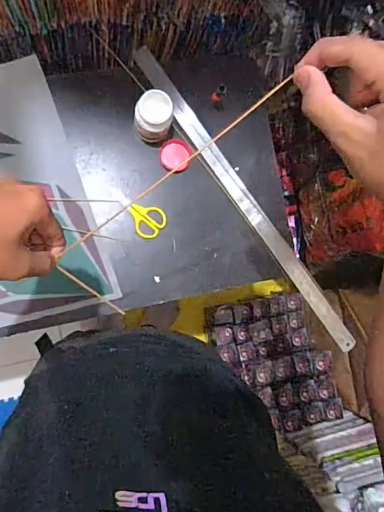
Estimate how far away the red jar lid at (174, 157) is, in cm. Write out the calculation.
Edge pixels: (176, 138), (176, 173)
Physical size ≈ 5.7 cm
Apparent size = 173 − 138 = 35 px
Focal length ≈ 400 px
Depth = focal length × physical size ÷ apparent size = 400 × 5.7 ÷ 35 = 65.1 cm
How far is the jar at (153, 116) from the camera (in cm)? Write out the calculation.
Edge pixels: (153, 88), (153, 143)
Physical size ≈ 8.7 cm
Apparent size = 143 − 88 = 55 px
Depth = focal length × physical size ÷ apparent size = 400 × 8.7 ÷ 55 = 63.3 cm
